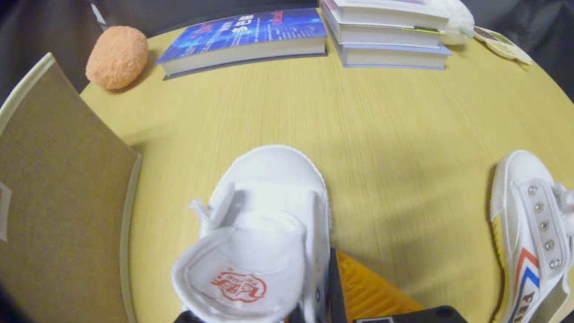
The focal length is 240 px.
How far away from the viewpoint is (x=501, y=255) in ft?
0.369

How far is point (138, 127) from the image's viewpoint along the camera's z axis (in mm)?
277

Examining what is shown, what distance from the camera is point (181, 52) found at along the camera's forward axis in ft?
1.011

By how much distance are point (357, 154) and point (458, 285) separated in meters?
0.156

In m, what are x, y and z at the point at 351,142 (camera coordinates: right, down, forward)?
(0.060, -0.020, 0.215)

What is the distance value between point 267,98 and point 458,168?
221mm

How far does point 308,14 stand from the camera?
1.125 feet

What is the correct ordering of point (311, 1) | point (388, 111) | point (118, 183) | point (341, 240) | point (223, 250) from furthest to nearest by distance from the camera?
point (311, 1) → point (388, 111) → point (118, 183) → point (341, 240) → point (223, 250)

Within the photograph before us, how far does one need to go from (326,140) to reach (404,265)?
14.2cm

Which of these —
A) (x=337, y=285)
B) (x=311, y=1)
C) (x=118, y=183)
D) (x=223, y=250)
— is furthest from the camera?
(x=311, y=1)

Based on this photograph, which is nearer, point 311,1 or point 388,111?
point 388,111

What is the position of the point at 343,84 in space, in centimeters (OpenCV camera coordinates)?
(6.5, -10.6, 26.8)

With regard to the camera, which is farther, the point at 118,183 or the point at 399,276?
the point at 118,183

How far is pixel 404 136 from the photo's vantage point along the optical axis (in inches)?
8.29

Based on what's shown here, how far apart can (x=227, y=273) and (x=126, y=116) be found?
321 millimetres

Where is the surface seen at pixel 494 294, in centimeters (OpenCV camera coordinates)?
(15.8, 12.2, 10.2)

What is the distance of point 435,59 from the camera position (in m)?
0.260

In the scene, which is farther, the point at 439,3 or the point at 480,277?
the point at 439,3

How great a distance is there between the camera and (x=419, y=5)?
0.233 m

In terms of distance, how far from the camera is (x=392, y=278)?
137 mm

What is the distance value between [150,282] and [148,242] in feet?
0.143

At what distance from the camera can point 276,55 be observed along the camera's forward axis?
12.21 inches

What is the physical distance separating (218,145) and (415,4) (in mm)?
352
